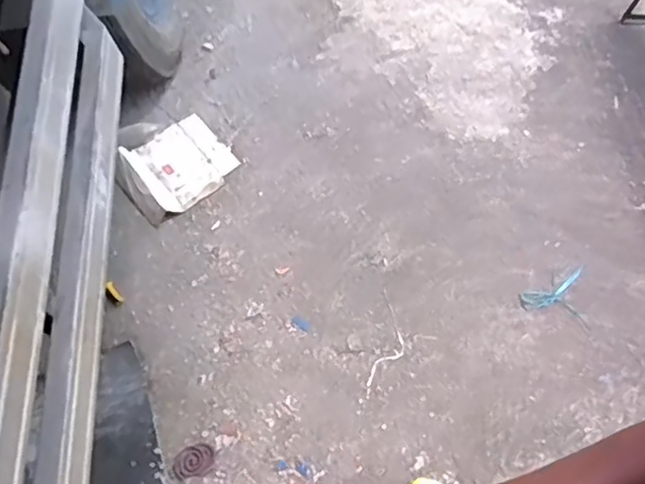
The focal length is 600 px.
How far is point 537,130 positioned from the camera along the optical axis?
2.101 m

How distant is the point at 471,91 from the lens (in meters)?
2.185

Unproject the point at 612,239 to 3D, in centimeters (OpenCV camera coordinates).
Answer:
(89.6, -0.9, 179.5)

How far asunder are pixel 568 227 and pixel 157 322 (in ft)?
4.192

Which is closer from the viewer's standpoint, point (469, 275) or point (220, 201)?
point (469, 275)

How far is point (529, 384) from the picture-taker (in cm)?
155.7

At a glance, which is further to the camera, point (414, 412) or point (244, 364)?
point (244, 364)

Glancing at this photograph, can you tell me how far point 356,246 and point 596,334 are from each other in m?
0.745

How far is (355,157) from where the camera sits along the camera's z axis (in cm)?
204.1

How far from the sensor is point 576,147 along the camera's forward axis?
6.720ft

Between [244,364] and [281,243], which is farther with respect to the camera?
[281,243]

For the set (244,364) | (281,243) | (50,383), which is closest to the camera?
(50,383)

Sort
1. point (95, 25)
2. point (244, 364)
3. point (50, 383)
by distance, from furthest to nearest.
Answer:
point (244, 364) > point (95, 25) > point (50, 383)

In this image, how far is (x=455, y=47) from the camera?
227.6 cm

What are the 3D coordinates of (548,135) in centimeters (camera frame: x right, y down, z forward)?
(78.9, -36.5, 209.0)

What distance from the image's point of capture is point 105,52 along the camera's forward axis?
154.8cm

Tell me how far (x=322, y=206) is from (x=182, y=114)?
64.2 centimetres

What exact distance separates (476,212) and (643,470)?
1.558 m

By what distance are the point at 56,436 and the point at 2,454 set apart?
0.520ft

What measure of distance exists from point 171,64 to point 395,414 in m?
1.431

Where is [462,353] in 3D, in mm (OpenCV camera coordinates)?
(391, 309, 1621)

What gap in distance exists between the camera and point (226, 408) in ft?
5.349

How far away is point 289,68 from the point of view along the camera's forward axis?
2292 millimetres
